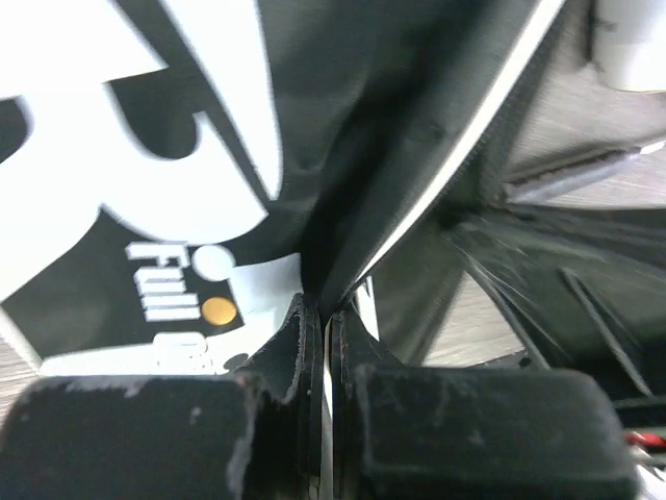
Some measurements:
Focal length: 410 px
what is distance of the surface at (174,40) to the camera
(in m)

0.128 m.

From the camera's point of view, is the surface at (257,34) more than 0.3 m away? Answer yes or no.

No.

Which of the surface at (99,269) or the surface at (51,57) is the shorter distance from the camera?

The surface at (51,57).

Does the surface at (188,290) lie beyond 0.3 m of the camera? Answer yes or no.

No.

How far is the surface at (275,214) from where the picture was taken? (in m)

0.166 m.

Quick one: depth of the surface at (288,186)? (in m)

0.161 m.

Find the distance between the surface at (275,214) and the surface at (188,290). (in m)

0.048 m.

